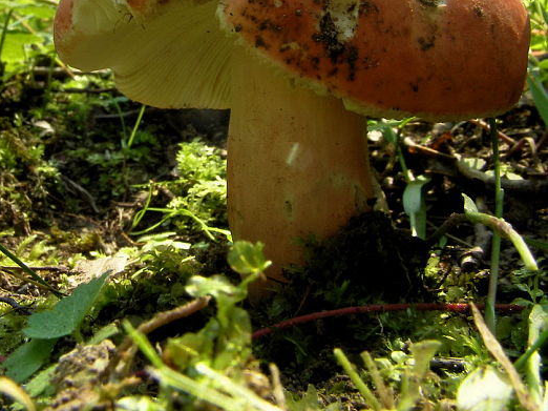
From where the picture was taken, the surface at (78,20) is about 212 millimeters away.
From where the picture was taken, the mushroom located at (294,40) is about 187 millimeters away.
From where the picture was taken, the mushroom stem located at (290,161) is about 219 millimeters away.
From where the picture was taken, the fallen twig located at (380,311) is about 202 millimeters away.
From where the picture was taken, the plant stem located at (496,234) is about 197 millimeters away.
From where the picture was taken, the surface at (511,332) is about 197 millimeters away.
